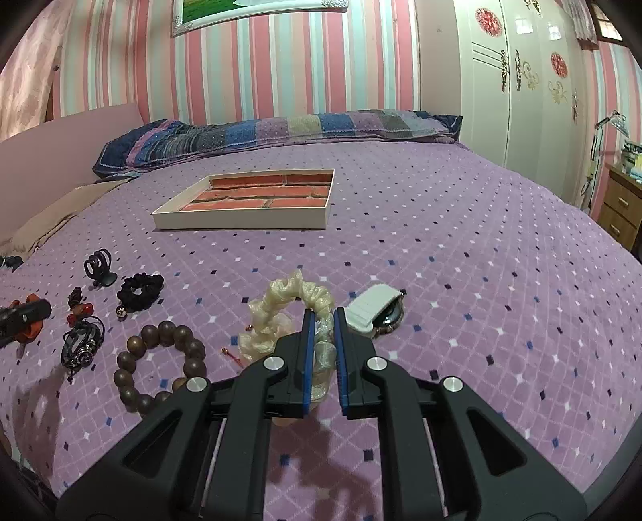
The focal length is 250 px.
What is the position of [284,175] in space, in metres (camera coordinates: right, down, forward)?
(-0.087, -0.191, 0.569)

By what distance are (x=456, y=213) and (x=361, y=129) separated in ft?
3.040

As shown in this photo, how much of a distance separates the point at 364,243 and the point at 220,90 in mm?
1848

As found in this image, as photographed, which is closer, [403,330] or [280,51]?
[403,330]

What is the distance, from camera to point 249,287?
0.839 ft

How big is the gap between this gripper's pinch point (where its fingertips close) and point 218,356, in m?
0.111

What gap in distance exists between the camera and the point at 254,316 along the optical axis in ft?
0.430

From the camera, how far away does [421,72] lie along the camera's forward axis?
1388mm

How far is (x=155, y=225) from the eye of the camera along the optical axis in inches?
17.11

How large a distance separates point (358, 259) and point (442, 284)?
10.3 cm

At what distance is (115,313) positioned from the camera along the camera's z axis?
217 mm

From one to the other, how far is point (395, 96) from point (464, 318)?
1901 mm

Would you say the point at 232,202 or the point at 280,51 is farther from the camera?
the point at 280,51

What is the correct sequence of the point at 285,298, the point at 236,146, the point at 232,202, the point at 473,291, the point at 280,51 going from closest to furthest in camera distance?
the point at 285,298 → the point at 473,291 → the point at 232,202 → the point at 236,146 → the point at 280,51

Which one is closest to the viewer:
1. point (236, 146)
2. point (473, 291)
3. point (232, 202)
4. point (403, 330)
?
point (403, 330)

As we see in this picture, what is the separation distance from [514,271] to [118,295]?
492 millimetres

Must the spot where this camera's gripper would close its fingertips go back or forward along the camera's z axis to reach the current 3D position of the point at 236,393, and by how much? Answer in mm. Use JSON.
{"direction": "back", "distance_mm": 71}

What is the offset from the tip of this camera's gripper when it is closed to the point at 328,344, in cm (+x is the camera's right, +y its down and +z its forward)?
(0.3, 0.3, -2.5)

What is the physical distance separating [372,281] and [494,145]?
1.557 meters

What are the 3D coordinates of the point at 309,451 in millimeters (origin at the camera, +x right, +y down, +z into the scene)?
(-7, 127, 123)

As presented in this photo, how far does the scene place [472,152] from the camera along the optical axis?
102.3 cm

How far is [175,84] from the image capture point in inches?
53.30

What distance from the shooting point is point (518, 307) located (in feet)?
0.640

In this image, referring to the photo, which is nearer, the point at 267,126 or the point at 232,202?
the point at 232,202

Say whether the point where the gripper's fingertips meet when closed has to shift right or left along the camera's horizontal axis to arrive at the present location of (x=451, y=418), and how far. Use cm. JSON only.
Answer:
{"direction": "right", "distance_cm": 3.2}

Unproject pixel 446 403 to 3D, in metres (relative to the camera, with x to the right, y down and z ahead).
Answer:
(0.034, 0.041, 0.052)

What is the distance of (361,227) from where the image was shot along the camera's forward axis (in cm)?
37.5
